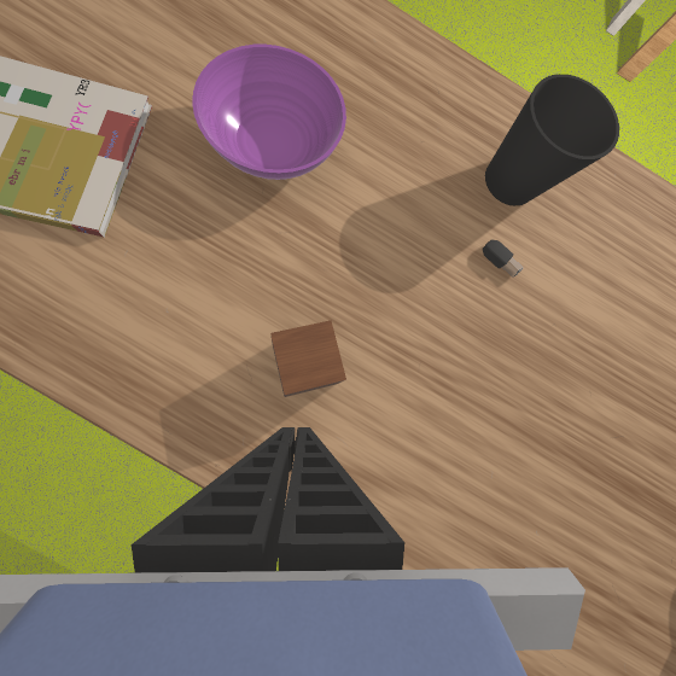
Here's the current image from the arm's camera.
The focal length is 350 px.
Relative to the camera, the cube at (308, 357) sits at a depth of 24 cm.
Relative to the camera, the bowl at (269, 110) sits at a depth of 33 cm.
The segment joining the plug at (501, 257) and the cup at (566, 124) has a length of 13 cm.
